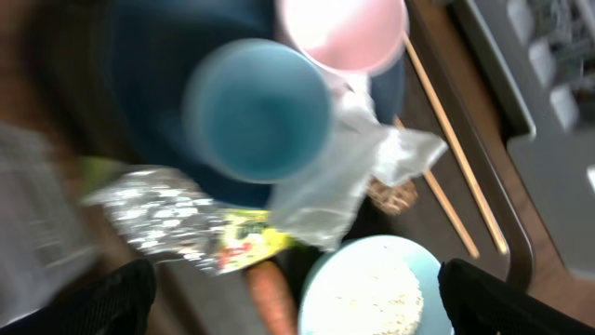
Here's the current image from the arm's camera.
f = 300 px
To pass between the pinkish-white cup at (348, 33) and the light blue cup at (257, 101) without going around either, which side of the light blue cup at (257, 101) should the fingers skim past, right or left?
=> right
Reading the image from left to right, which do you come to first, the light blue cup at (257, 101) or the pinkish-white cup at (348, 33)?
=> the light blue cup
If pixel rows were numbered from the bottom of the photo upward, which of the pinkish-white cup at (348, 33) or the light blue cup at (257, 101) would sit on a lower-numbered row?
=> the light blue cup
